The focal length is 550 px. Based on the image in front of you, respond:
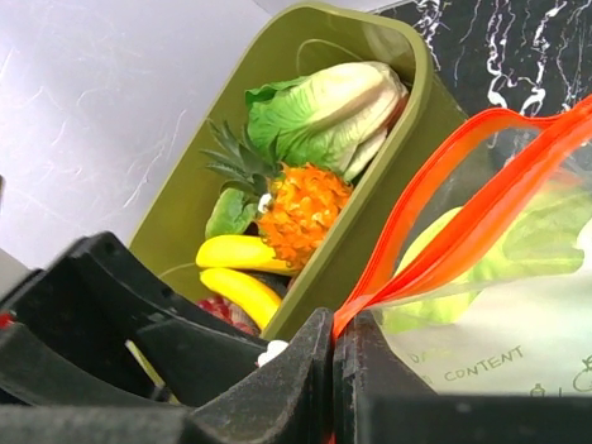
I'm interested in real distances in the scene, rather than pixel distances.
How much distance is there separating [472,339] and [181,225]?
1.752 ft

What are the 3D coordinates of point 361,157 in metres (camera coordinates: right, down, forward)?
(0.066, -0.064, 0.552)

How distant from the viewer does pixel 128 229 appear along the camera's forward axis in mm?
746

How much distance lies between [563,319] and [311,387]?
8.0 cm

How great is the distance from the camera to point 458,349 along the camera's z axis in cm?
13.5

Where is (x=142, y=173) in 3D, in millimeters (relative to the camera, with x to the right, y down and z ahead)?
(-199, -62, 759)

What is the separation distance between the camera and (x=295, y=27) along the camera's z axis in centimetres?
58.9

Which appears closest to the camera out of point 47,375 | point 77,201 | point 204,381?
point 47,375

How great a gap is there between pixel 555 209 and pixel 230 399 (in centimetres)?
11.1

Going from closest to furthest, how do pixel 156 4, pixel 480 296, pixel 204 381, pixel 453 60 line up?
pixel 480 296
pixel 204 381
pixel 453 60
pixel 156 4

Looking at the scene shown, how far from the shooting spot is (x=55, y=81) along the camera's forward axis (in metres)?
0.69

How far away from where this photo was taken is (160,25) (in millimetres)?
778

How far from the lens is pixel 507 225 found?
0.14 m

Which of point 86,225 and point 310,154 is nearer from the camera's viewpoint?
point 310,154

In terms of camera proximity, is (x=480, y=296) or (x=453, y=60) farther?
(x=453, y=60)

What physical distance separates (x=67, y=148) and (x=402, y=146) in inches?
18.00

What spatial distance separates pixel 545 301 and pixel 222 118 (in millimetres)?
511

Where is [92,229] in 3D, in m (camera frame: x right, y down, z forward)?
(-0.248, 0.011, 0.716)

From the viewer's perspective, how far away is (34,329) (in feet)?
0.72

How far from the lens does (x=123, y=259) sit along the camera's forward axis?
0.848 feet

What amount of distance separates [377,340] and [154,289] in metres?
0.16

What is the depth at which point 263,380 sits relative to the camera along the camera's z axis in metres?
0.10

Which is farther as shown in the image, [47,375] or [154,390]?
[154,390]
